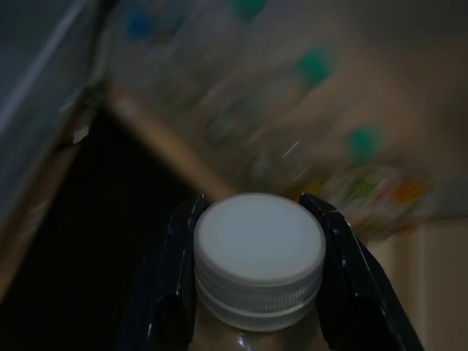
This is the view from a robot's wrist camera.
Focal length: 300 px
> Measured side to side, is the white cap larger than 0.8 in? True or false?
true
> How far is the white cap from me, looking through this camera? Roughly is fine.
about 3 in
